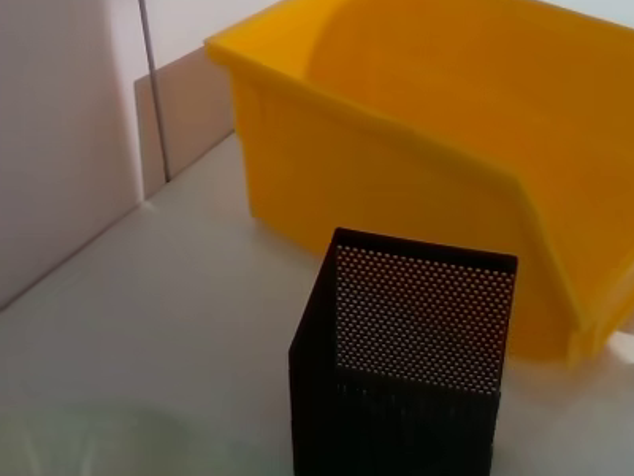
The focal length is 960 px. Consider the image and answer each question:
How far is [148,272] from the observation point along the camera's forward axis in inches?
20.60

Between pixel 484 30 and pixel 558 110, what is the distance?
5.8 cm

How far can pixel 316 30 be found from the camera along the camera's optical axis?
526 mm

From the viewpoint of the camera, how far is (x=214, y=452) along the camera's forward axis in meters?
0.366

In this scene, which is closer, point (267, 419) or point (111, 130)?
point (267, 419)

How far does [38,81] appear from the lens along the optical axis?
0.467m

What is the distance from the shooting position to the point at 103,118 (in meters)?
0.515

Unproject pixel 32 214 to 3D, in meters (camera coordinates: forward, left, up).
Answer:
(0.497, 0.147, 0.012)

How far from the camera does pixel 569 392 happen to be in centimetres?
45.4

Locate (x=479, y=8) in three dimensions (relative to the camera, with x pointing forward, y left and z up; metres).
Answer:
(0.511, -0.086, 0.122)

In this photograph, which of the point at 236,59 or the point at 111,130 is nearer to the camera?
the point at 236,59

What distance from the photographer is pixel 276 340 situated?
482 mm

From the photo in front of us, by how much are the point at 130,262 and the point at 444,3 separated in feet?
0.730

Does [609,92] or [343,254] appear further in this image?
[609,92]

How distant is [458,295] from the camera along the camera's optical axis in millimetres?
381

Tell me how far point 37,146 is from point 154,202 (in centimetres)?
10.1

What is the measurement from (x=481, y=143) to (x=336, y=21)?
106mm

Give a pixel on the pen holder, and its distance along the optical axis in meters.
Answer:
(401, 406), 0.329 meters
